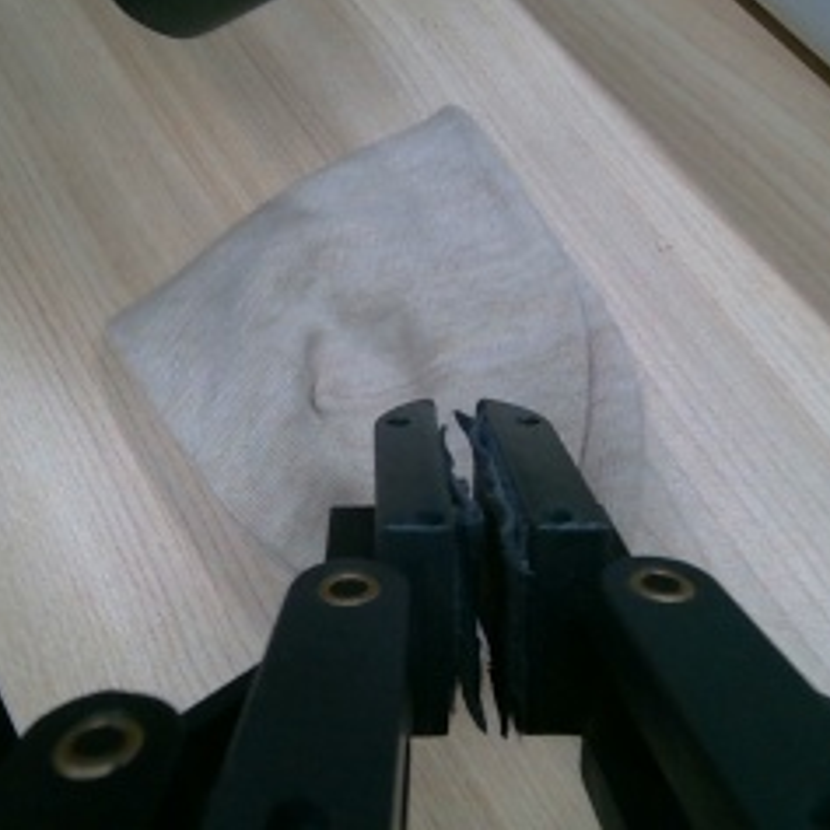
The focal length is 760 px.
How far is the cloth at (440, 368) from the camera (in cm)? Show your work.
Physical span ≈ 8.7 cm
Endpoints: (233, 514), (580, 271)
Span in the image = √((580 − 233)² + (514 − 271)²) = 424 px
Depth = focal length × physical span / span in the image = 760 × 8.7 / 424 = 15.6 cm
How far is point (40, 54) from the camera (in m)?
0.189
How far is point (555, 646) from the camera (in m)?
0.065
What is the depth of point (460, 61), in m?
0.184
